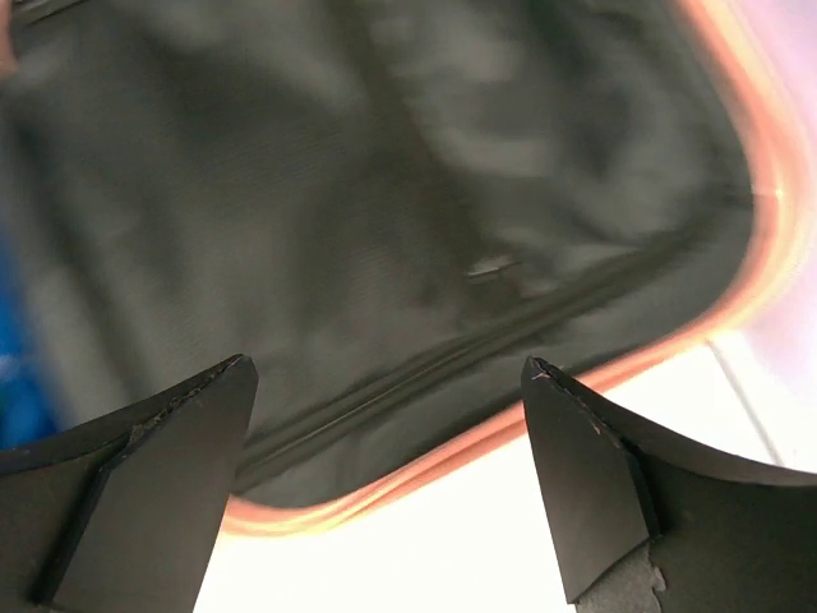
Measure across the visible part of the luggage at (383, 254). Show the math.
Actual size ≈ 41.7 cm
Edge pixels: (12, 254), (743, 254)
Size in the image = 743 - 12 = 731 px
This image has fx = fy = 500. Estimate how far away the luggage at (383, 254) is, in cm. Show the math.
Depth = focal length * actual size / size in the image = 500 * 41.7 / 731 = 28.5 cm
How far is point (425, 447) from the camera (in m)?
0.275
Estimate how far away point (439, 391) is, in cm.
28.3
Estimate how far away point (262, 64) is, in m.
0.311
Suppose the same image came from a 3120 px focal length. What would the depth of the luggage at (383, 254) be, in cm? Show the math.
Depth = focal length * actual size / size in the image = 3120 * 41.7 / 731 = 178.0 cm
